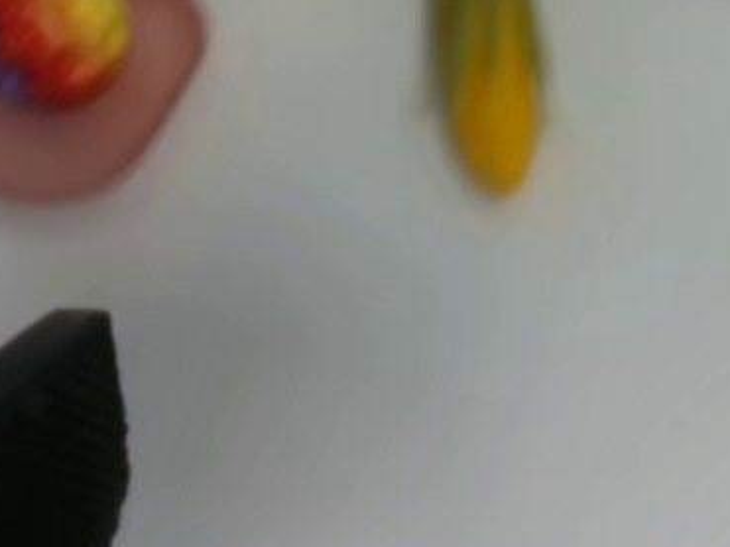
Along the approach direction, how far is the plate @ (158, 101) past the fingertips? Looks like 381 millimeters.
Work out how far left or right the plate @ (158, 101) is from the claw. 160 millimeters left to line up with the plate @ (158, 101).
